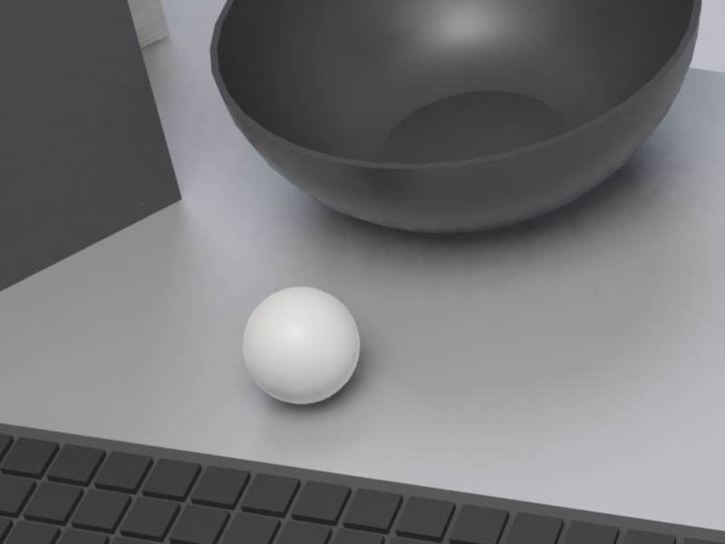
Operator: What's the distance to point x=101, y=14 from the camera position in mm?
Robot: 862
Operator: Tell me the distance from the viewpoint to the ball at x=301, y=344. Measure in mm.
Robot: 794
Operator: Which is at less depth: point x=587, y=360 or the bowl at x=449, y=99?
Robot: point x=587, y=360
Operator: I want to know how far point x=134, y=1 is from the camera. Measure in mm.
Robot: 1003
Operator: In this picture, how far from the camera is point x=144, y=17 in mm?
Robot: 1010
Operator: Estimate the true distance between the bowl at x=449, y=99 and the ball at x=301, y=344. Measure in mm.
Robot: 190
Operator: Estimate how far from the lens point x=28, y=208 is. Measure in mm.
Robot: 889
